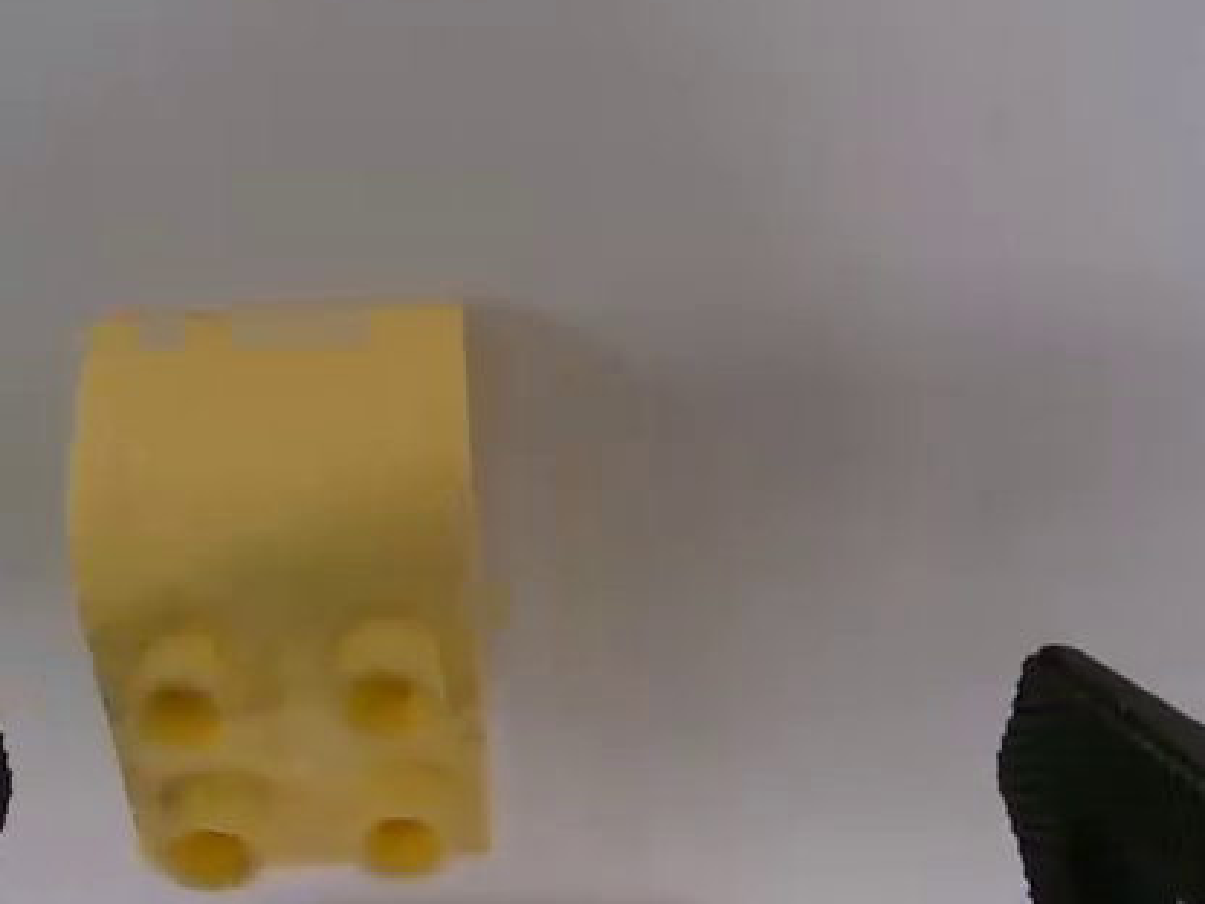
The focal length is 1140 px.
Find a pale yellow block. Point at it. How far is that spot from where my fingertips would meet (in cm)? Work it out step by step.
Where the fingertips would meet: pixel (493, 725), depth ≈ 9.5 cm
Pale yellow block: pixel (273, 528), depth ≈ 8.9 cm
Forward = object depth − fingertip depth = 8.9 − 9.5 = -0.6 cm
Right of the fingertips ≈ -1.7 cm
Down from the fingertips ≈ -1.8 cm
Straight-line distance = √(forward² + right² + down²) = √((-0.6)² + (-1.7)² + (-1.8)²) = 2.5 cm
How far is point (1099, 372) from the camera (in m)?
0.11
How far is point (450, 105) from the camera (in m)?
0.09
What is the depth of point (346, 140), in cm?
9.4
